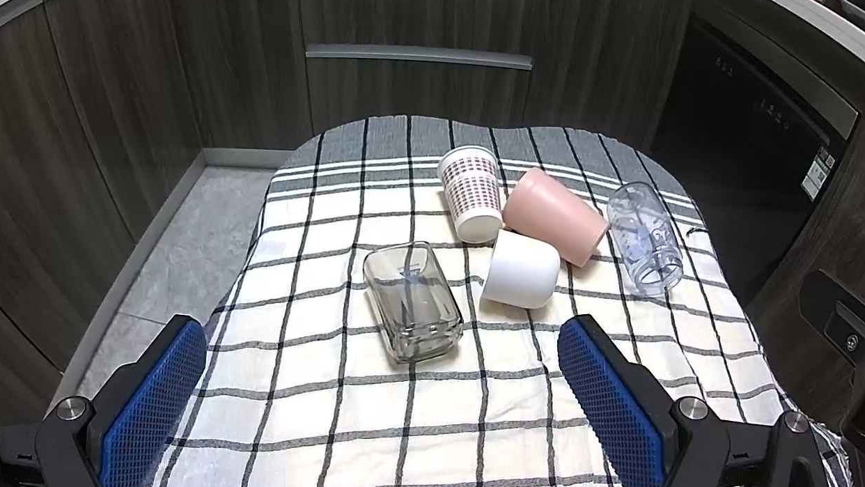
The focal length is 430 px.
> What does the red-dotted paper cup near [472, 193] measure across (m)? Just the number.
0.062
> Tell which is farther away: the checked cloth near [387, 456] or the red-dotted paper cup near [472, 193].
red-dotted paper cup
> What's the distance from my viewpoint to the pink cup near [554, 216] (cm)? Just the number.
41.6
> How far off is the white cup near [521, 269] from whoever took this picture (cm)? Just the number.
36.1
